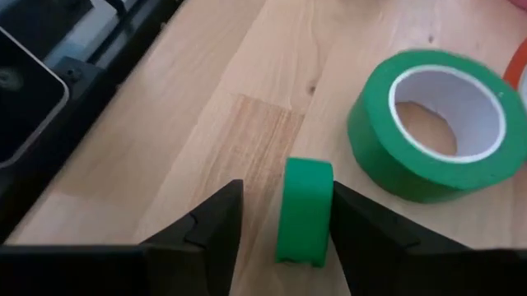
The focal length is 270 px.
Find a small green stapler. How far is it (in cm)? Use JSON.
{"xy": [303, 210], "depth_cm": 9.4}
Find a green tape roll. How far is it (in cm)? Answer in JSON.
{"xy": [432, 135], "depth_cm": 12.3}
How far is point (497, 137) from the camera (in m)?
0.10
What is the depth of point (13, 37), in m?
0.10
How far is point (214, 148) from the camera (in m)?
0.12
